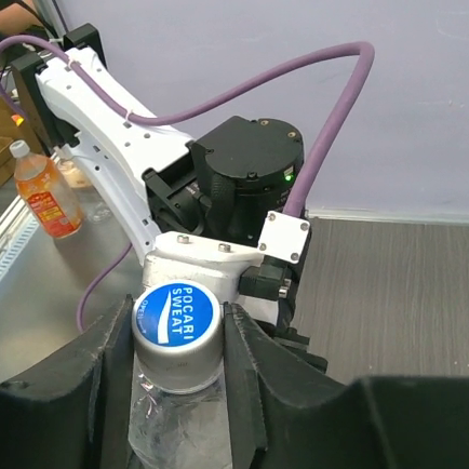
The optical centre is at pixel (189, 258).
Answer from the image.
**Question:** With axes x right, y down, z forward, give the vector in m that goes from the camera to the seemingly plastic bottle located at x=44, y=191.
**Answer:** (-0.267, -0.124, 0.779)

